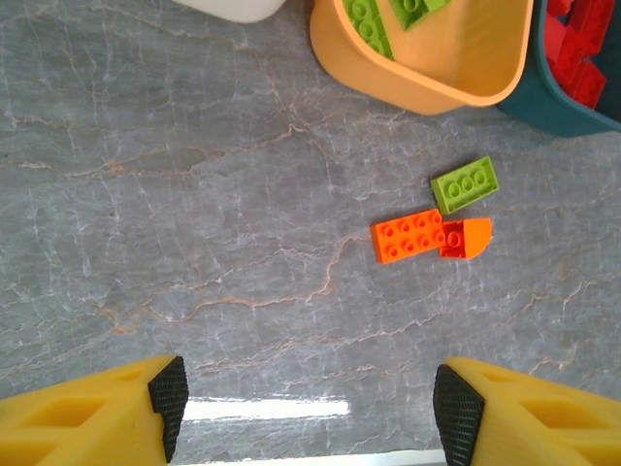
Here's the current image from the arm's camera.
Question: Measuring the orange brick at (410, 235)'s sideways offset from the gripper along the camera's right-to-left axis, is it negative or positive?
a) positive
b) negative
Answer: b

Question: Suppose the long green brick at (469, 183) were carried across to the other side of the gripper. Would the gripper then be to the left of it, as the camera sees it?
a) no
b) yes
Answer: a

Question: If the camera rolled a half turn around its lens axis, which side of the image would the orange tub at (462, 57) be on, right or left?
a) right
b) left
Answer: b

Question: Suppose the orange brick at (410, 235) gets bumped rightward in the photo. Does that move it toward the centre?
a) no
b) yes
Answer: a

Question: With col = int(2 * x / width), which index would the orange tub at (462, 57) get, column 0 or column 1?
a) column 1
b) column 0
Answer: a

